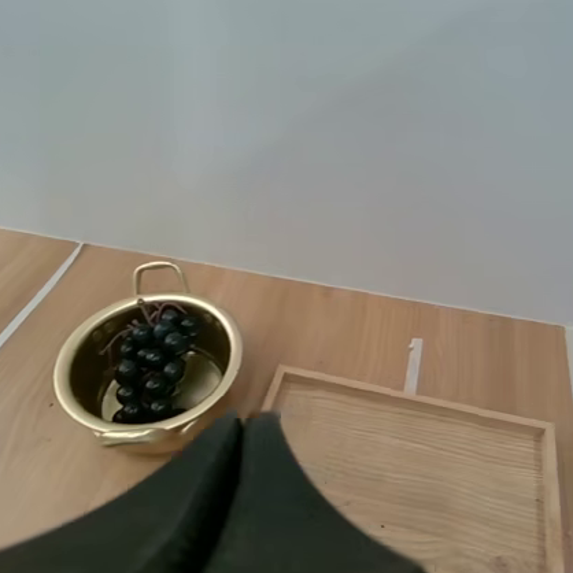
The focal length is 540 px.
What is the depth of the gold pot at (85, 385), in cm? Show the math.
Real size ≈ 16.2 cm
Edges: (89, 429), (214, 304)
Size in the image = sqrt((214 - 89)^2 + (429 - 304)^2) = 177 px
Distance from the camera = focal length * real size / size in the image = 540 * 16.2 / 177 = 49.4 cm
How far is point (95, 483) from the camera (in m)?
0.466
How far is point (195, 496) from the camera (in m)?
0.075
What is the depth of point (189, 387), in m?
0.538
